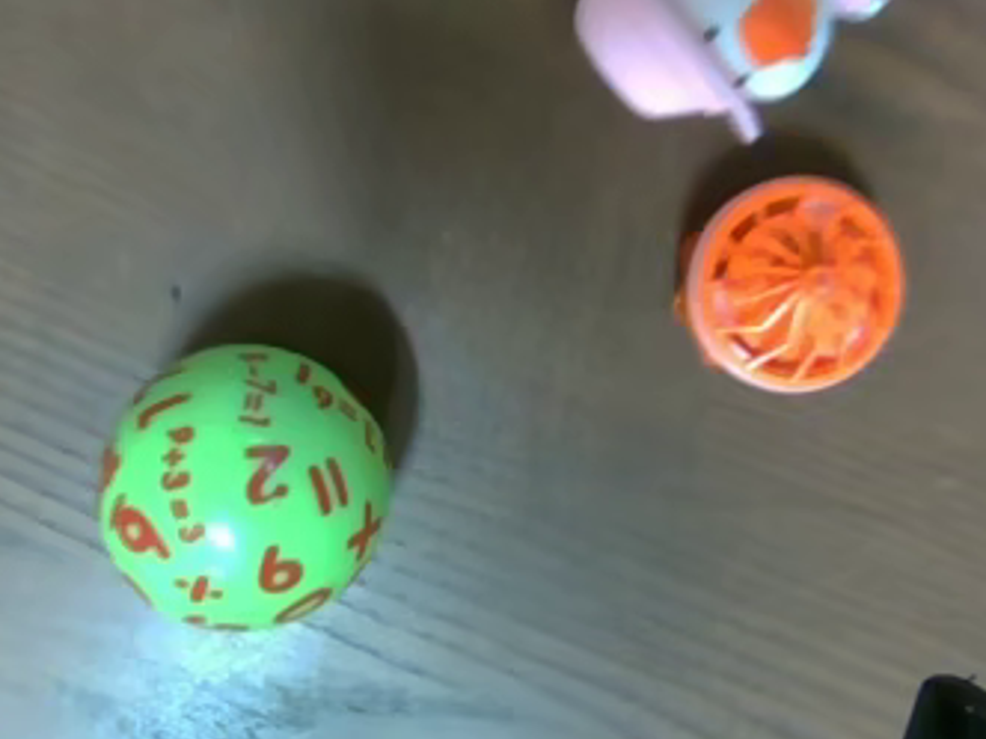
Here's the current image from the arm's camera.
Is the orange disc toy's width bigger than 3 centimetres? Answer yes or no.
Yes

